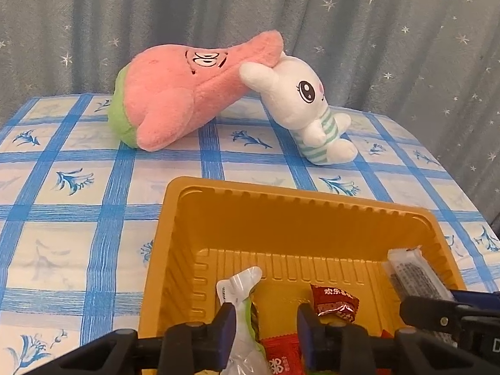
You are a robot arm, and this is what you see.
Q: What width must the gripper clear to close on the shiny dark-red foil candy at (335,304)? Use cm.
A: It's about 2.5 cm across.
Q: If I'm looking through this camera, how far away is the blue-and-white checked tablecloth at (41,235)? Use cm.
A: That's 27.4 cm.
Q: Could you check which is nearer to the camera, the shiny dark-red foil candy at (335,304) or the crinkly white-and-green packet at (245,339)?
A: It's the crinkly white-and-green packet.
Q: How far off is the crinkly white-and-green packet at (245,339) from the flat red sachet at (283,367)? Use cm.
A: Approximately 3.5 cm.
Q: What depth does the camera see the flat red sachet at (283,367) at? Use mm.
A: Maybe 220 mm.
